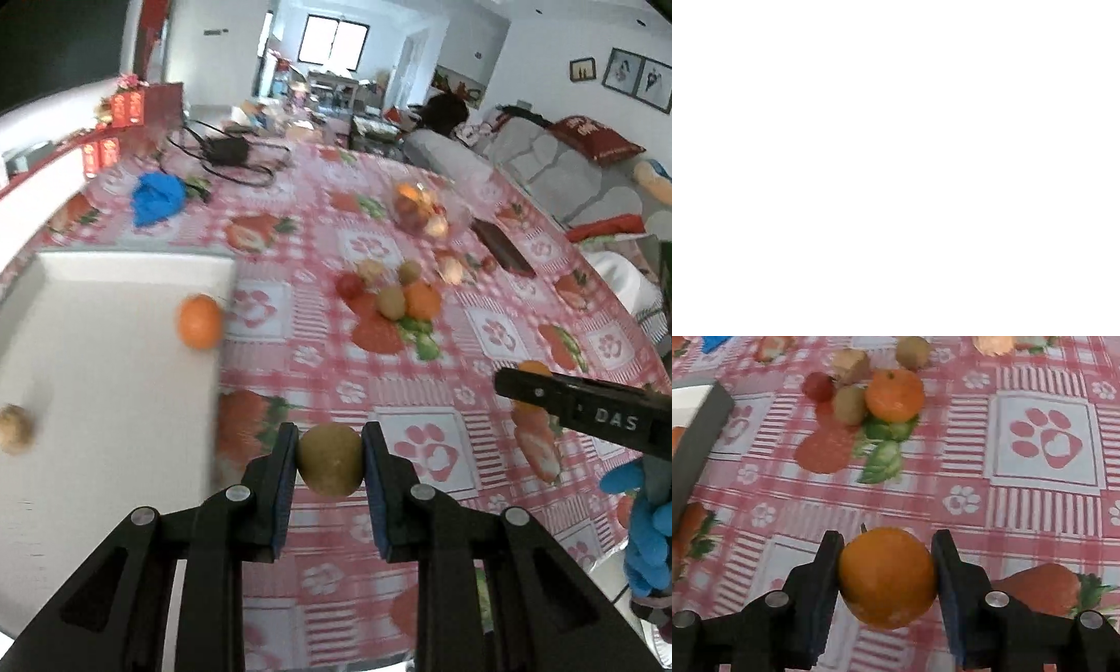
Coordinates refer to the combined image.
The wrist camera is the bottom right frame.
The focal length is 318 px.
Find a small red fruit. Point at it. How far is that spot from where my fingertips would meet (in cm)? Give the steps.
Where the fingertips would meet: at (889, 545), depth ≈ 12.9 cm
Small red fruit: at (818, 387), depth ≈ 23.1 cm
Ahead = object depth − fingertip depth = 23.1 − 12.9 = 10.2 cm
Right of the fingertips ≈ -5.3 cm
Down from the fingertips ≈ -8.9 cm
Straight-line distance = √(ahead² + right² + down²) = √(10.2² + (-5.3)² + (-8.9)²) = 14.5 cm
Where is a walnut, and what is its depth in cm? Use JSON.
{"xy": [852, 365], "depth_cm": 22.8}
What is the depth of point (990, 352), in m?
0.223
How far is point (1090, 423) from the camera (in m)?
0.173
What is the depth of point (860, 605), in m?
0.093
